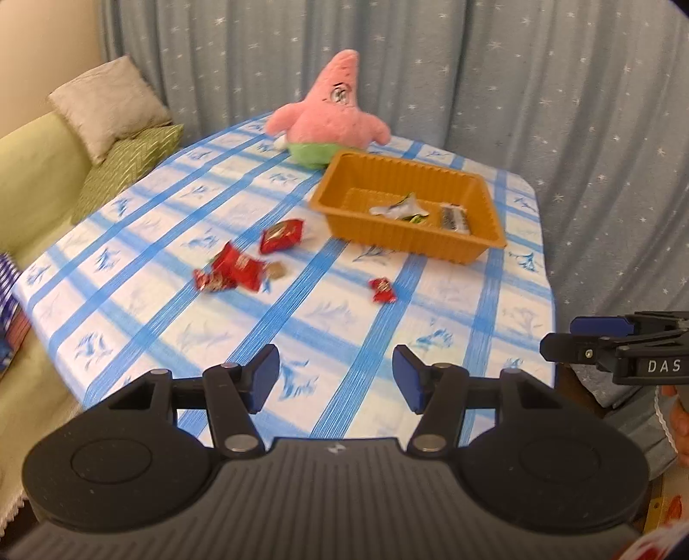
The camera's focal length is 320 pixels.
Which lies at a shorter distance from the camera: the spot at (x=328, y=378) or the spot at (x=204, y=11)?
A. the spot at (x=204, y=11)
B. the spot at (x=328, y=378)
B
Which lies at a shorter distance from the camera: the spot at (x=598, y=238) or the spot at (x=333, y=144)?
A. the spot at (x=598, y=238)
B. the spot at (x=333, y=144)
B
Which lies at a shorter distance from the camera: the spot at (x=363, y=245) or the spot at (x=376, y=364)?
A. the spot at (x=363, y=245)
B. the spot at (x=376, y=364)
B
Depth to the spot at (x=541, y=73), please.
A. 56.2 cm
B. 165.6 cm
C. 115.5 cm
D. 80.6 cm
A
